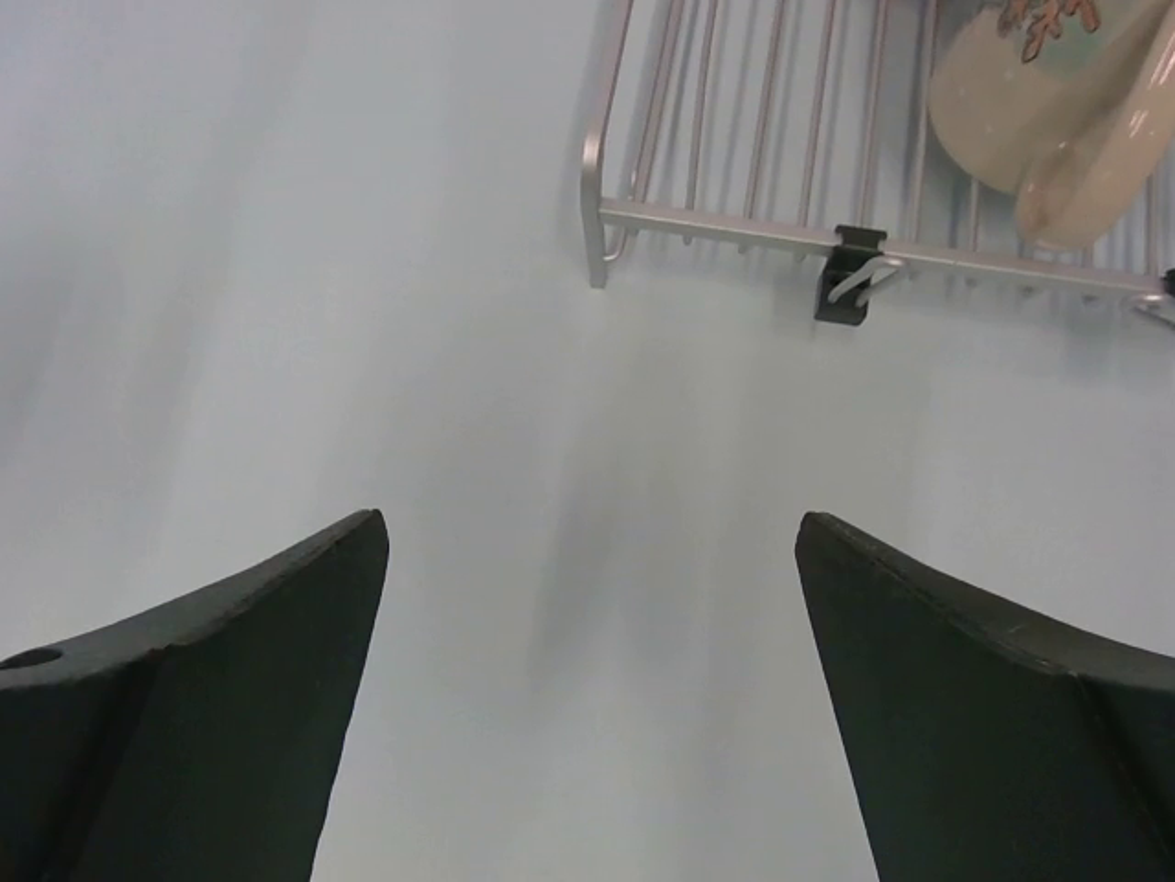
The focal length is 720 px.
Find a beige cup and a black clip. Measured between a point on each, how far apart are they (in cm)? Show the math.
Beige cup: pixel (1051, 90), depth ≈ 25.3 cm
Black clip: pixel (858, 247), depth ≈ 27.2 cm
Gap in the image plane ≈ 8.1 cm
Depth gap = 27.2 - 25.3 = 1.9 cm
Distance = √(gap in the image plane² + depth gap²) = √(8.1² + 1.9²) = 8.3 cm
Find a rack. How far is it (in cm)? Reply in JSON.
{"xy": [863, 193], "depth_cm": 34.4}
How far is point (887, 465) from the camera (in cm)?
32.0
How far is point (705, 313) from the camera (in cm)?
34.4
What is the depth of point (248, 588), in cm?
10.1
